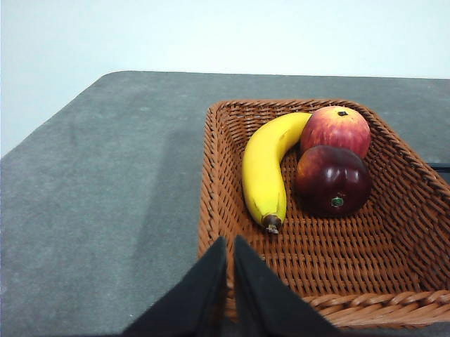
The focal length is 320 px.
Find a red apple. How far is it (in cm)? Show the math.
Pixel: (337, 129)
Opposite edges: (304, 127), (370, 134)
Apparent size = √((370 − 304)² + (134 − 127)²) = 66 px
Physical size ≈ 6.6 cm
Distance from the camera = focal length × physical size / apparent size = 320 × 6.6 / 66 = 32.0 cm
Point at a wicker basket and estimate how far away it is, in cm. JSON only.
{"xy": [211, 211], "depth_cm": 22.2}
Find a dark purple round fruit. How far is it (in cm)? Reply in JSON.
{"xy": [332, 179], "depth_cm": 26.8}
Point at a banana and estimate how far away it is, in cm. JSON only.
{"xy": [264, 169], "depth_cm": 29.0}
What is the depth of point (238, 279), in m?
0.103
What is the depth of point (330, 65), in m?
0.723
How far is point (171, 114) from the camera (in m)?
0.515
